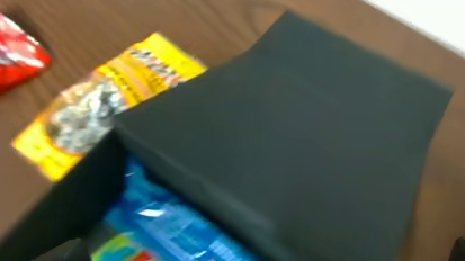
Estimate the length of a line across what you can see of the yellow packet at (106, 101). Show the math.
Actual span ≈ 16.1 cm
Opposite edges: (29, 159), (178, 48)
Apparent span = sqrt((178 - 29)^2 + (159 - 48)^2) = 186 px
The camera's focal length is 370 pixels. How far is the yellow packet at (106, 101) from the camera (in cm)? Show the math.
Distance from the camera = focal length * actual span / apparent span = 370 * 16.1 / 186 = 32.0 cm
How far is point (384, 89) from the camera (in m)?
0.364
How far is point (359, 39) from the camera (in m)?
0.398
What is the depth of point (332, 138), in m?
0.298
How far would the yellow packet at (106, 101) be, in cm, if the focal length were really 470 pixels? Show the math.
Distance from the camera = focal length * actual span / apparent span = 470 * 16.1 / 186 = 40.7 cm
